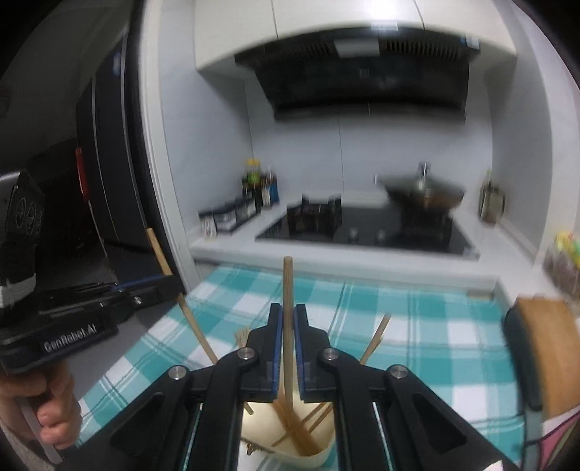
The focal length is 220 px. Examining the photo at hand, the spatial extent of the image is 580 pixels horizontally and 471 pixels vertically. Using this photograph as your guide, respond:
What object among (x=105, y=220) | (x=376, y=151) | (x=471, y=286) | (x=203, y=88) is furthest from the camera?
(x=105, y=220)

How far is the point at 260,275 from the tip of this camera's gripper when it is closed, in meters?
0.54

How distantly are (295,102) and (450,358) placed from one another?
1046 millimetres

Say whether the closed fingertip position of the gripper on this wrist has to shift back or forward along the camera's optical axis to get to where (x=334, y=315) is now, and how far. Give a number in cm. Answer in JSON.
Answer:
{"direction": "forward", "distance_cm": 35.6}

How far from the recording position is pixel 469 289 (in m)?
0.44

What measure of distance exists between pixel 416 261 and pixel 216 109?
0.99 metres

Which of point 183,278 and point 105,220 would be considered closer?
point 183,278

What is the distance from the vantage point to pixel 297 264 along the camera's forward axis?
24.65 inches

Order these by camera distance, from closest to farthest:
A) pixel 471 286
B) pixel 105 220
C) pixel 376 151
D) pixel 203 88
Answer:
1. pixel 471 286
2. pixel 203 88
3. pixel 376 151
4. pixel 105 220

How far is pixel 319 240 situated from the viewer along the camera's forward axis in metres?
0.71

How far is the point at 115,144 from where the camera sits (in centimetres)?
67.4

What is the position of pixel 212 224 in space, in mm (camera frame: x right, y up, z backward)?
(-279, 100, -808)

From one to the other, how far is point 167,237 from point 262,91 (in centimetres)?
87.9

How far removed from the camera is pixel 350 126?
89.3 centimetres

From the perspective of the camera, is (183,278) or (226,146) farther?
(226,146)

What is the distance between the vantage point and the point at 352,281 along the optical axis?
0.58 metres

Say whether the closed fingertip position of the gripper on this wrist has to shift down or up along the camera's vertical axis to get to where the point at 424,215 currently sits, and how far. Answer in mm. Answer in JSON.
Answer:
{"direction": "up", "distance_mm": 157}

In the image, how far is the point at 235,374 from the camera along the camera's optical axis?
67 millimetres

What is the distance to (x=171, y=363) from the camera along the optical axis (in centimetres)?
39.2

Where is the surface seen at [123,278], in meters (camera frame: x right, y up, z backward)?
(-1.110, -0.187, -1.213)

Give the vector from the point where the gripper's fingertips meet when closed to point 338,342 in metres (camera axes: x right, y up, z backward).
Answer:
(0.103, -0.149, -0.284)

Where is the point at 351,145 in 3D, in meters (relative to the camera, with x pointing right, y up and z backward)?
(0.308, 0.497, -0.934)

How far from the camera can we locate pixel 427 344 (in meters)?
0.36

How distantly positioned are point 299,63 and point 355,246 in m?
0.75

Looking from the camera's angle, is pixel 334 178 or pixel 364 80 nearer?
pixel 364 80

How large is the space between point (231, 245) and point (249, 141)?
0.67 m

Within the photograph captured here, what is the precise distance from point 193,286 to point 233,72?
3.300ft
